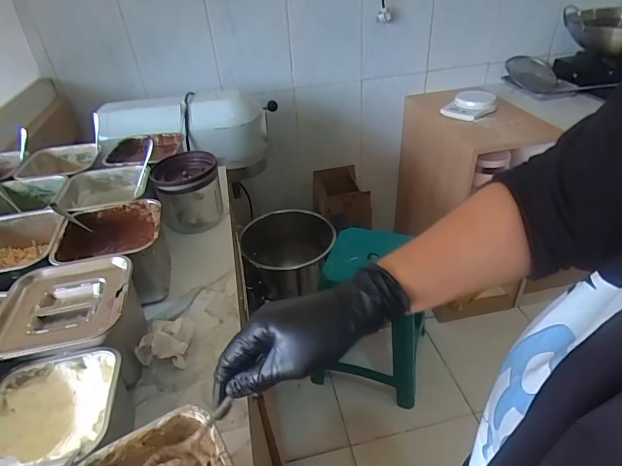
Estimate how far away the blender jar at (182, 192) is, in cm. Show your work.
Endpoints: (189, 151), (189, 234)
Physical span ≈ 15.2 cm
Span in the image = 234 - 151 = 83 px
Focal length ≈ 400 px
Depth = focal length * physical span / span in the image = 400 * 15.2 / 83 = 73.3 cm
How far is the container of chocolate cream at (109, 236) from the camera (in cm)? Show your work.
Endpoints: (49, 255), (170, 254)
Physical span ≈ 17.8 cm
Span in the image = sqrt((170 - 49)^2 + (255 - 254)^2) = 121 px
Depth = focal length * physical span / span in the image = 400 * 17.8 / 121 = 58.8 cm
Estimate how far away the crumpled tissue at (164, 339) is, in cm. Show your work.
Endpoints: (138, 343), (190, 343)
Physical span ≈ 6.5 cm
Span in the image = 190 - 138 = 52 px
Depth = focal length * physical span / span in the image = 400 * 6.5 / 52 = 50.0 cm
